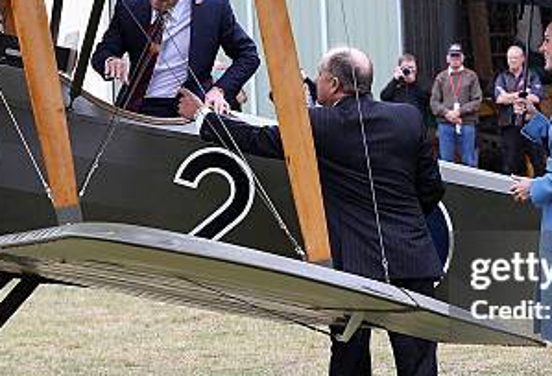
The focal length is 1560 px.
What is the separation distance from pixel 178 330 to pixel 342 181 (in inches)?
172

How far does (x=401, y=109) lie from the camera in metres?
5.66

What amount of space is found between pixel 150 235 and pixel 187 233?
167 cm

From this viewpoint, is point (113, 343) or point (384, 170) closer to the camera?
point (384, 170)

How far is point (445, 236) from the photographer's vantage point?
6.44 metres

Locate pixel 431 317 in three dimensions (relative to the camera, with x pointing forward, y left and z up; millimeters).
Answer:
(4582, -455, -382)

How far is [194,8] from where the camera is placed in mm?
6680

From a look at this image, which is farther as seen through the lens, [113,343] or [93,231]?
[113,343]

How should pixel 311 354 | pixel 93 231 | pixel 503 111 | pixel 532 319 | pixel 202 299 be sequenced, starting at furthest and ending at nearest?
pixel 503 111
pixel 311 354
pixel 532 319
pixel 202 299
pixel 93 231

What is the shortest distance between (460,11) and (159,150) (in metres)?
19.4

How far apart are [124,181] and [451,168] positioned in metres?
1.55

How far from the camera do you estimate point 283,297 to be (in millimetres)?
4589

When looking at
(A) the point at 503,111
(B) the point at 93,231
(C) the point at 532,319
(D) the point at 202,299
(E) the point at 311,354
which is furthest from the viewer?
(A) the point at 503,111

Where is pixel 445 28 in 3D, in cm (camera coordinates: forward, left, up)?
(2444, -267, 251)

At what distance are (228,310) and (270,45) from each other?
114 centimetres

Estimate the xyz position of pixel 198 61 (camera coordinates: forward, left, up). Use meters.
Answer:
(6.70, 0.33, 0.54)

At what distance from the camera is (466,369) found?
807 centimetres

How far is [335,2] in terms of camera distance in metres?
20.5

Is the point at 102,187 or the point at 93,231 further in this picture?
the point at 102,187

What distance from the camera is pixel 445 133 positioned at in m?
18.4

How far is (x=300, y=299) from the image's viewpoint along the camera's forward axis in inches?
179

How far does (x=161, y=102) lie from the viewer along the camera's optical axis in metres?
6.45

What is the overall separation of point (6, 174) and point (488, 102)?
675 inches
